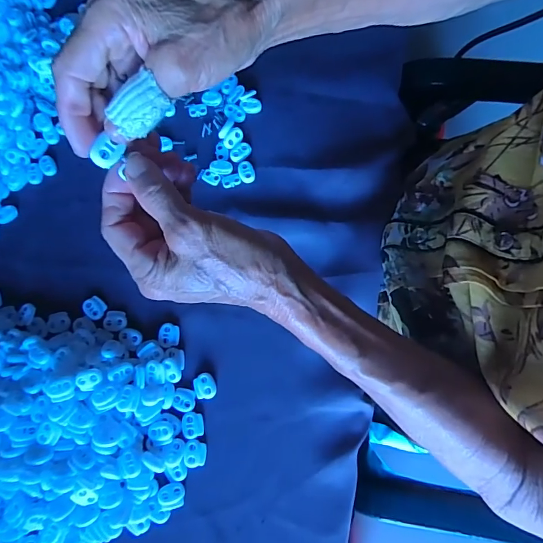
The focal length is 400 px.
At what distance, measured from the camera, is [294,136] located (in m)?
0.407

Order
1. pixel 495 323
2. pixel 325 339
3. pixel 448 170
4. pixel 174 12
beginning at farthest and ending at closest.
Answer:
1. pixel 448 170
2. pixel 495 323
3. pixel 325 339
4. pixel 174 12

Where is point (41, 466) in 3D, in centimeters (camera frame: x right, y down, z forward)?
(-18.7, 15.9, 32.9)

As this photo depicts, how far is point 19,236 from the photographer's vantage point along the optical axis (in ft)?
1.325

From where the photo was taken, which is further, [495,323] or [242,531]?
[242,531]

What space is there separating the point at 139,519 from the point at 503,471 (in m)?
0.275

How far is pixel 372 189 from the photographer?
15.05 inches

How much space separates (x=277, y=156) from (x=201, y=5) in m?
0.216

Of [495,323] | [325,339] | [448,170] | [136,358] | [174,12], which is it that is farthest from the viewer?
[136,358]

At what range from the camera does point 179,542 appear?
334 mm

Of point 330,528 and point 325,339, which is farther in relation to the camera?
point 330,528

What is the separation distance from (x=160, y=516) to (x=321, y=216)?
0.963ft

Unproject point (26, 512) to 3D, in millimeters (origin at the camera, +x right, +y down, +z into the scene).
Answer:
(-198, 195, 327)

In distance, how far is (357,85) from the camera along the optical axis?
0.409m

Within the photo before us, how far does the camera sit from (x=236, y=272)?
216mm

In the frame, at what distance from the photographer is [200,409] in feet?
1.167

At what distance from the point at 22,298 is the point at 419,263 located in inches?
14.45

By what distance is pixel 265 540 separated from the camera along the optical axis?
331 millimetres

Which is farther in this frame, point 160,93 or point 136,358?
point 136,358

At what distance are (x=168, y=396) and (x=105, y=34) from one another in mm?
276

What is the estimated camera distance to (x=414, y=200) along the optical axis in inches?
13.21

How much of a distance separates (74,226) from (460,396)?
0.369m

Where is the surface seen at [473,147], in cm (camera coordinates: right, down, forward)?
(16.1, -9.8, 32.2)
